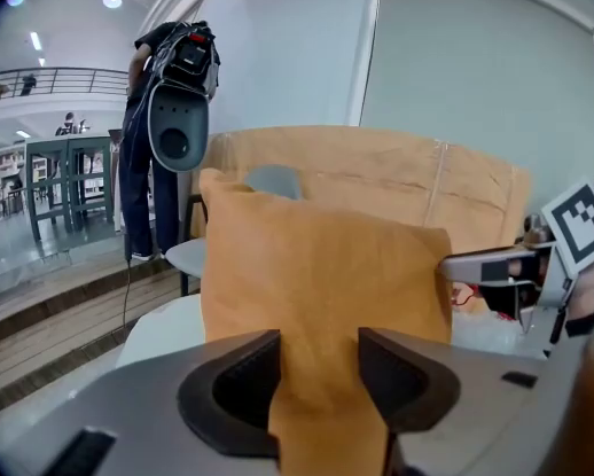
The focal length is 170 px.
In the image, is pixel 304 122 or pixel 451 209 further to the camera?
pixel 304 122

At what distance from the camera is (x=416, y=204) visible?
1.961 ft

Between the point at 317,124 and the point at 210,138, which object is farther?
the point at 210,138

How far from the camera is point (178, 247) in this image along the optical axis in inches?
25.65

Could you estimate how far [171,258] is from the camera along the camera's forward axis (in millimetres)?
562

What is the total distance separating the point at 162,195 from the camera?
0.92 metres

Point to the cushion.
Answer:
(318, 282)

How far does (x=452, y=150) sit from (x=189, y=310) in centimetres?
96.5

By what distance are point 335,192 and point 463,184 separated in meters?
0.55

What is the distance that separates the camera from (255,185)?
2.800 ft

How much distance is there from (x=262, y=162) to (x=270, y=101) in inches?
15.44

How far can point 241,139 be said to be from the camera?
3.312ft

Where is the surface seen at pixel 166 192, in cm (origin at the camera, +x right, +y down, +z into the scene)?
(-80.1, -28.1, 93.7)

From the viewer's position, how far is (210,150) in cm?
118.4

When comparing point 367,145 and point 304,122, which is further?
point 304,122

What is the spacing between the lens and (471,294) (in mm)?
387

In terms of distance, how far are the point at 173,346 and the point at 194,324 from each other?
2.34 inches

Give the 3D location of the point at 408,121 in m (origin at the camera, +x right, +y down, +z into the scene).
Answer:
(0.557, -0.616, 0.685)
